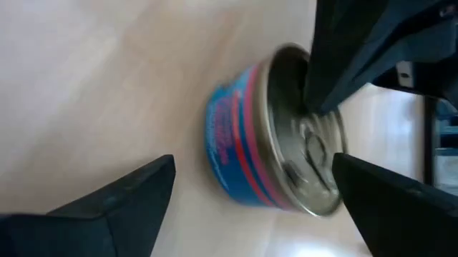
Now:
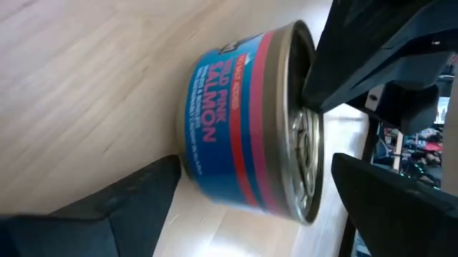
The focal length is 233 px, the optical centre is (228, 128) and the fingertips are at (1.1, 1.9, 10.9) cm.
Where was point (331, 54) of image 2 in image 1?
[322, 62]
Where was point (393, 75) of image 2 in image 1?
[400, 57]
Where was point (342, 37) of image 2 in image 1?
[331, 42]
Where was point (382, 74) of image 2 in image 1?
[383, 61]
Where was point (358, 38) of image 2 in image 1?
[344, 39]
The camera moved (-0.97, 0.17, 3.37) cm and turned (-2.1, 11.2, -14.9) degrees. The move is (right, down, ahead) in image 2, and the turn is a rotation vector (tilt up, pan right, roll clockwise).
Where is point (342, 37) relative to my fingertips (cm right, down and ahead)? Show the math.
In image 1: (331, 42)
Lens distortion: small
With the camera's turn undone = (331, 42) rotated by (2.1, -11.2, 14.9) degrees = (300, 61)
Disparity in x = 300 - 342 = -42 px
Pixels from centre = 300 - 228 = 72 px
Depth = (focal length × move right - pixels from centre × move ahead) / disparity = (233 × (-0.97) - 72 × 3.37) / (-42) = (-226.01 - 242.64) / (-42) = -468.65 / (-42) = 11.2 cm
Right of the camera = (x - centre x) × depth / focal length = (342 - 228) × 11.2 / 233 = 5.5 cm
Down from the camera = (y - centre y) × depth / focal length = (37 - 128) × 11.2 / 233 = -4.4 cm
From the fingertips = (right, down, depth) - fingertips = (5.5, -4.4, 11.2) - (1.1, 1.9, 10.9) = (4.4, -6.3, 0.3) cm
Would closing now pinch that exact spot? no
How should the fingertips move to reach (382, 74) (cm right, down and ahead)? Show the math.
In image 1: (383, 61)
Lens distortion: small
With the camera's turn undone = (383, 61) rotated by (2.1, -11.2, 14.9) degrees = (337, 92)
Disparity in x = 337 - 382 = -45 px
Pixels from centre = 337 - 228 = 109 px
Depth = (focal length × move right - pixels from centre × move ahead) / disparity = (233 × (-0.97) - 109 × 3.37) / (-45) = (-226.01 - 367.33) / (-45) = -593.34 / (-45) = 13.2 cm
Right of the camera = (x - centre x) × depth / focal length = (382 - 228) × 13.2 / 233 = 8.7 cm
Down from the camera = (y - centre y) × depth / focal length = (74 - 128) × 13.2 / 233 = -3.1 cm
From the fingertips = (right, down, depth) - fingertips = (8.7, -3.1, 13.2) - (1.1, 1.9, 10.9) = (7.6, -5.0, 2.3) cm
Would closing now pinch that exact spot? no
